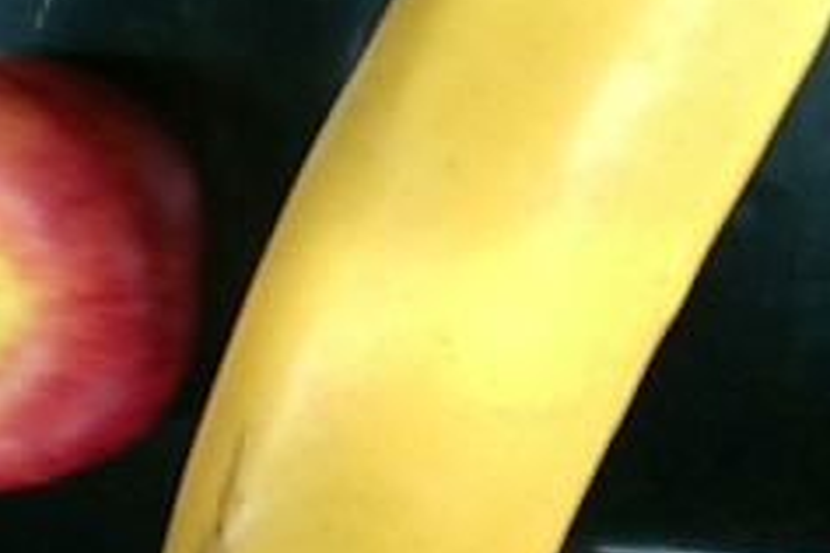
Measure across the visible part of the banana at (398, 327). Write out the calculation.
Real span ≈ 3.7 cm
Edges: (258, 274), (622, 412)
Apparent span = sqrt((622 - 258)^2 + (412 - 274)^2) = 389 px
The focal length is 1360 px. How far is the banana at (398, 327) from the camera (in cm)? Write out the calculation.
Depth = focal length * real span / apparent span = 1360 * 3.7 / 389 = 12.9 cm
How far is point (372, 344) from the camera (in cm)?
12.1
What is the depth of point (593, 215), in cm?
12.0
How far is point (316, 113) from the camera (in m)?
0.265
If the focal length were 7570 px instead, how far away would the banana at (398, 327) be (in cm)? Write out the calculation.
Depth = focal length * real span / apparent span = 7570 * 3.7 / 389 = 72.0 cm
